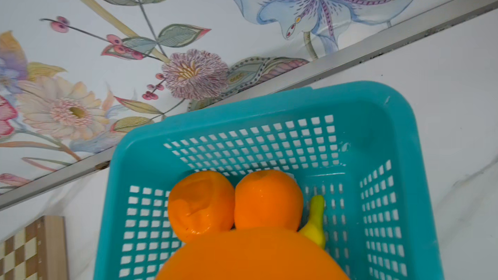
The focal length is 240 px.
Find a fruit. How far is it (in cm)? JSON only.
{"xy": [270, 198], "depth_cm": 22.6}
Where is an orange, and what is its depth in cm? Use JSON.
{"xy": [202, 195], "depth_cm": 24.5}
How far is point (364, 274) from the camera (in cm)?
22.1
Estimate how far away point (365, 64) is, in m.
0.275
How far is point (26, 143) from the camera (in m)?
0.380
